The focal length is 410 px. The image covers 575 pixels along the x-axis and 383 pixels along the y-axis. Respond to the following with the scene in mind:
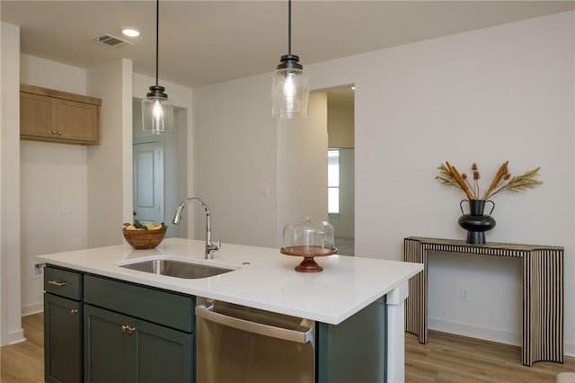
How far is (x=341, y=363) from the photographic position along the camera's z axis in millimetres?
1508

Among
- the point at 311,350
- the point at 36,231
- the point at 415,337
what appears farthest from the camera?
the point at 36,231

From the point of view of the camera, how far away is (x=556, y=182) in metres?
2.99

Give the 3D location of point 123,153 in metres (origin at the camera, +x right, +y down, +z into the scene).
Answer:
(-1.66, -0.39, 4.09)

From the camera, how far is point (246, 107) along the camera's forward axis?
4.70 m

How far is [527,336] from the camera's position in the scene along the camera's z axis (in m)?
2.84

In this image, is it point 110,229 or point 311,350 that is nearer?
point 311,350

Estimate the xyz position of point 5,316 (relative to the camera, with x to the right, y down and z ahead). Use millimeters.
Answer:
(-2238, 996, 3221)

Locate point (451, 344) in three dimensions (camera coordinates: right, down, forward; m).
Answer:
(1.30, 1.22, 3.22)

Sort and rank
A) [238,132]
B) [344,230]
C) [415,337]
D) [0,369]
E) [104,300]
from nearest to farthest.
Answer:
[104,300]
[0,369]
[415,337]
[238,132]
[344,230]

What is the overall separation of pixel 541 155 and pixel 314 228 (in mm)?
2150

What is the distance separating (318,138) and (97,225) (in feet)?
9.78

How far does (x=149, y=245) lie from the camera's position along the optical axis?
8.55 feet

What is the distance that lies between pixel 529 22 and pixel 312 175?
9.74 ft

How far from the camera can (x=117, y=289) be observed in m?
2.01

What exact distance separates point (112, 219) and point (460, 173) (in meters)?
3.38

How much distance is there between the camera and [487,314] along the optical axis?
3.31m

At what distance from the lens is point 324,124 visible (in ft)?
19.1

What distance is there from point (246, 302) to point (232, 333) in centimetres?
20

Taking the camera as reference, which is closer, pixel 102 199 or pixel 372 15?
pixel 372 15

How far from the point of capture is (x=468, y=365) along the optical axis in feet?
9.34

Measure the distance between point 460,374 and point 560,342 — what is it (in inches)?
30.3

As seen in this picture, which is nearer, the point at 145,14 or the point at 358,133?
the point at 145,14
